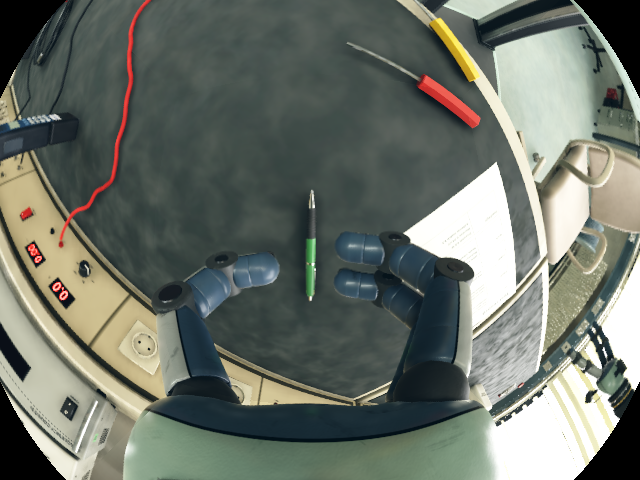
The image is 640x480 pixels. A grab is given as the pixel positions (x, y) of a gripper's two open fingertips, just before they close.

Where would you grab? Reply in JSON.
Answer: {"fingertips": [[411, 96], [423, 69]]}

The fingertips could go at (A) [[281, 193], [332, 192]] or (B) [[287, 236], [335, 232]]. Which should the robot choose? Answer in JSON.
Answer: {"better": "B", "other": "off_balance"}

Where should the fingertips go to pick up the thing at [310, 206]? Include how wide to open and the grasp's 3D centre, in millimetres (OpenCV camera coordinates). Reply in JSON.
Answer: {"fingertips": [[296, 252], [325, 252]], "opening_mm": 33, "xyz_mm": [-10, 14, 238]}

